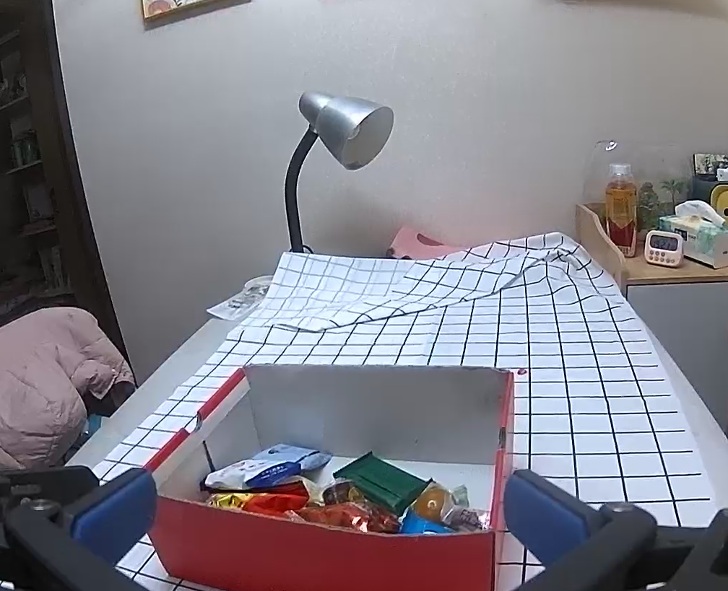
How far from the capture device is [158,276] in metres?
1.401

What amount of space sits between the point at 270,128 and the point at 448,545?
111.7cm

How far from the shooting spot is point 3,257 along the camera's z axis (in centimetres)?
306.8

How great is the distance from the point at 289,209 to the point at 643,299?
723 millimetres

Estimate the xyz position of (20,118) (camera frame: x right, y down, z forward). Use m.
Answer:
(-2.171, -1.202, 2.823)

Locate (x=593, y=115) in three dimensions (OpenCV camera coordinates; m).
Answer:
(0.524, -0.421, 1.107)

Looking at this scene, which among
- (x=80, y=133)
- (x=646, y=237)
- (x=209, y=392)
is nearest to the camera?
(x=209, y=392)

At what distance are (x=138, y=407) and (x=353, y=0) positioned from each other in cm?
97.6

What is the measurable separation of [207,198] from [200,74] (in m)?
0.319

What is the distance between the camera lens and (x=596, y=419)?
0.555m

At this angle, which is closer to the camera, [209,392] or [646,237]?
[209,392]

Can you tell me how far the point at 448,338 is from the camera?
2.685 feet

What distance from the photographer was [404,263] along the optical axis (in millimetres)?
1102

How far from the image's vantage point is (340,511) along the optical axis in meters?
0.383

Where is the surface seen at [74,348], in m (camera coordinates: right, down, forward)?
(-0.704, 0.116, 1.171)

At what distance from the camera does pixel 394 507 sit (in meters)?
0.459

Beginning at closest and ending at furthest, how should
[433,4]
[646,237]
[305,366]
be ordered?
[305,366] → [646,237] → [433,4]

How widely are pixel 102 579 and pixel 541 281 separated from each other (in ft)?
3.163

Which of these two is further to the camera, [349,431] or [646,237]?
[646,237]

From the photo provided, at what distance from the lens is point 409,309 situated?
940 mm

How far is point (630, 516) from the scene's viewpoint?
0.081 meters

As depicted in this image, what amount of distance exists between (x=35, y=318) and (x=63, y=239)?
1820mm

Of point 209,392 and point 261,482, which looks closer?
point 261,482
